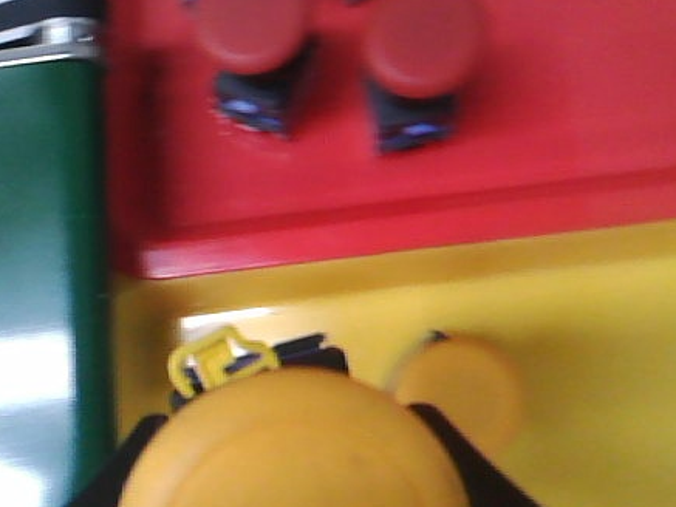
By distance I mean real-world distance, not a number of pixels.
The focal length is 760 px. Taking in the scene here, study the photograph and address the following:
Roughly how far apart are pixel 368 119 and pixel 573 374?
12.8cm

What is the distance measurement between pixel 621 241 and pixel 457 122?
78mm

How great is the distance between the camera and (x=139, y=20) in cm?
31.8

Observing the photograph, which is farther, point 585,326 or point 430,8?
point 585,326

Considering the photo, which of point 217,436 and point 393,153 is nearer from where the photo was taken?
point 217,436

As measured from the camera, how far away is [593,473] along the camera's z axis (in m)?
0.298

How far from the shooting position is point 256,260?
27.7cm

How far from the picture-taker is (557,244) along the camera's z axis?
0.304m

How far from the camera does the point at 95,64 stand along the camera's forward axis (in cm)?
25.0

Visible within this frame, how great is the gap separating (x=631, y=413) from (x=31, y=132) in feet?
0.789

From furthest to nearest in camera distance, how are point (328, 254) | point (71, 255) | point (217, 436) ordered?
point (328, 254) > point (71, 255) > point (217, 436)

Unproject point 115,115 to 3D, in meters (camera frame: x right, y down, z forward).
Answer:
(-0.087, -0.054, 0.294)

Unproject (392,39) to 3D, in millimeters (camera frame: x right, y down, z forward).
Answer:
(17, -66, 239)

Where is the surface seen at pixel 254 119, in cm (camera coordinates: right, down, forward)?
(-3.2, -5.2, 29.3)

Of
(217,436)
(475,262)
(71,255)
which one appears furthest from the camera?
(475,262)

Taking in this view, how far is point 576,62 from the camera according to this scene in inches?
12.50

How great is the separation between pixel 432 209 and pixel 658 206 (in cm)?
8.0

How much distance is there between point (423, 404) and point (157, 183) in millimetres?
201

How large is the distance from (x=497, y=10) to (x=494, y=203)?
89mm

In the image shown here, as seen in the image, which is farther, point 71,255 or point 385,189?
point 385,189

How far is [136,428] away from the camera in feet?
0.348

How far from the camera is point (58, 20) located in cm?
24.7

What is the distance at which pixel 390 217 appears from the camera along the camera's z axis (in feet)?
0.919
